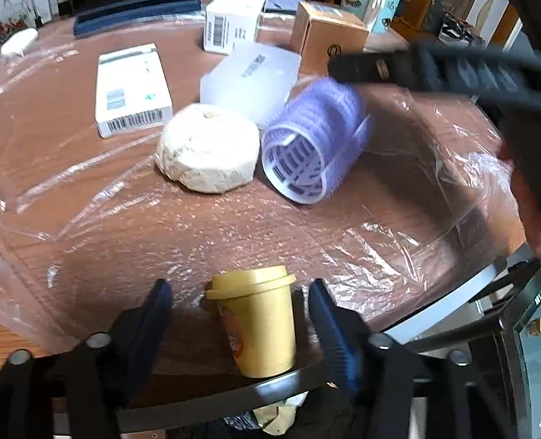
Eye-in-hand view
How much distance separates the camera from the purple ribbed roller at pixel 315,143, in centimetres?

In camera coordinates, the purple ribbed roller at pixel 315,143 has a depth of 13.0 centimetres.

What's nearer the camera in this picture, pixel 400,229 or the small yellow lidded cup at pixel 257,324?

Between the small yellow lidded cup at pixel 257,324 and pixel 400,229, the nearer to the camera turns out to be the small yellow lidded cup at pixel 257,324.

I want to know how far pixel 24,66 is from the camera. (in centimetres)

From the viewpoint of this photo, pixel 24,66 is 18.5 centimetres away.

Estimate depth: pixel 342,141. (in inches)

Relative to the camera, pixel 342,141 sits at a depth of 5.6 inches.

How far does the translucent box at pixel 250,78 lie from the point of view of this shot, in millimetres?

The translucent box at pixel 250,78 lies at roughly 172 millimetres from the camera.

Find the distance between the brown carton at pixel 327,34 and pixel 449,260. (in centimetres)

A straight line from the brown carton at pixel 327,34 to pixel 449,260 would be 19.5 centimetres long.

